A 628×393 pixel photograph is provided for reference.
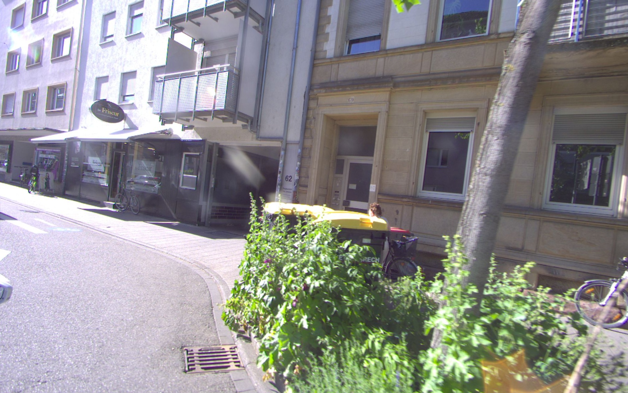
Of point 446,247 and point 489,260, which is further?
point 446,247

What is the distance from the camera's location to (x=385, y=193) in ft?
24.2

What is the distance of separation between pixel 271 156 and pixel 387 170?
705 centimetres

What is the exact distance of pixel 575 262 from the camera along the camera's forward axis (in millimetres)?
5533

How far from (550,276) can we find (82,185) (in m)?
17.8

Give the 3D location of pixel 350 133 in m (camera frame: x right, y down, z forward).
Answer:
(0.95, -1.86, 8.73)

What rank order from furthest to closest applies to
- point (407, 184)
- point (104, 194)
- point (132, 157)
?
1. point (104, 194)
2. point (132, 157)
3. point (407, 184)

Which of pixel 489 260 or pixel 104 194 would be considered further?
pixel 104 194

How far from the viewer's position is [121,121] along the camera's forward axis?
44.3 feet

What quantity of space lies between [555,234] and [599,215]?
75cm

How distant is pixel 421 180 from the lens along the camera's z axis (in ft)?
23.4

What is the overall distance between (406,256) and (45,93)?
72.0 ft

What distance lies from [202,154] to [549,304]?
32.6ft

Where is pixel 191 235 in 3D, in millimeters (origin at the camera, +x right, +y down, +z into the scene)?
(-3518, 837, 9188)

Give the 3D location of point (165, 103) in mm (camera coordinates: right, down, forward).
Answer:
(-4530, -2959, 9784)

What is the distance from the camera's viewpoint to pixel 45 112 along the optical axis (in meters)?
17.9

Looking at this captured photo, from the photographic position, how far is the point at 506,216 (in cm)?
213

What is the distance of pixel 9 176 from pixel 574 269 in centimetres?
2821

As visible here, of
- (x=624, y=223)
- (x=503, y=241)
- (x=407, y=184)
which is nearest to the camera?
(x=503, y=241)

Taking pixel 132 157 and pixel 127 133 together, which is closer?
pixel 127 133

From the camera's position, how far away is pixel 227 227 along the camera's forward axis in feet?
38.5

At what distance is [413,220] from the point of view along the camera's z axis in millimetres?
7018

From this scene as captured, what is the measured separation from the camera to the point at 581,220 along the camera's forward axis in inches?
215
